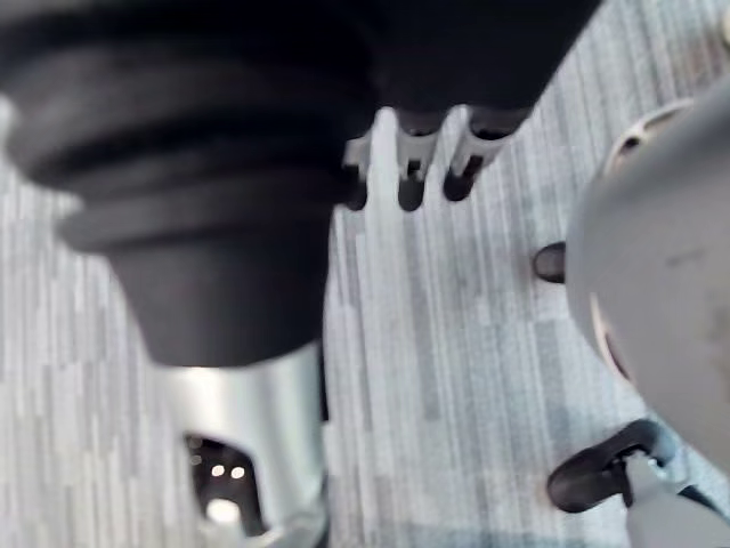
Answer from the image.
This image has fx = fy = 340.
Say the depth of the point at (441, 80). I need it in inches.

2.3 in

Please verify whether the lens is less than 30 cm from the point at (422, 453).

nope

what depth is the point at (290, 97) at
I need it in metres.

0.047 m

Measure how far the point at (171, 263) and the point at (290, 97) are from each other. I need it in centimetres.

3.2 cm

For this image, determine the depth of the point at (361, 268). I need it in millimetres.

623 mm

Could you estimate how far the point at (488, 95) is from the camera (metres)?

0.063 m

